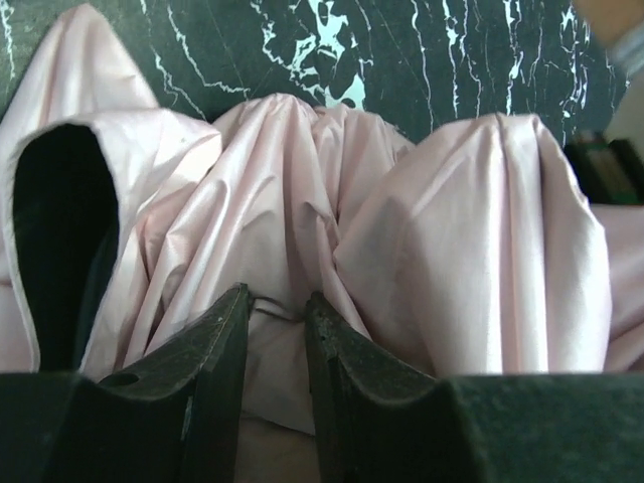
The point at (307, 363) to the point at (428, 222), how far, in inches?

roughly 2.3 in

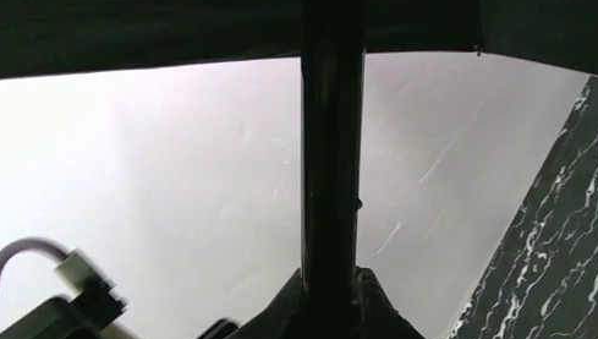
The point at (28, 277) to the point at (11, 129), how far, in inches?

roughly 7.6 in

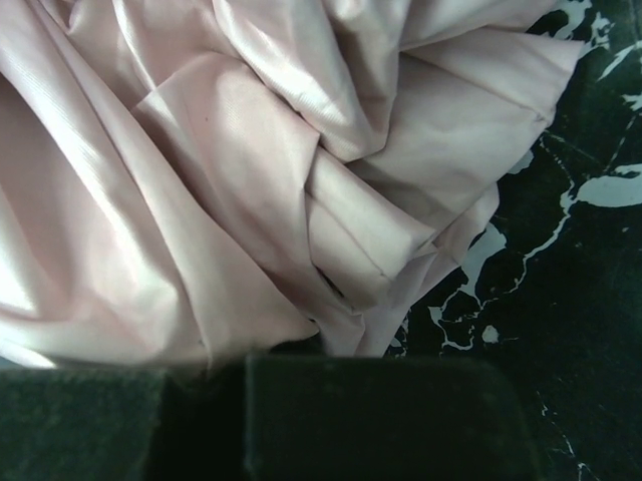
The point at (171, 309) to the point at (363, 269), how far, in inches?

roughly 1.4 in

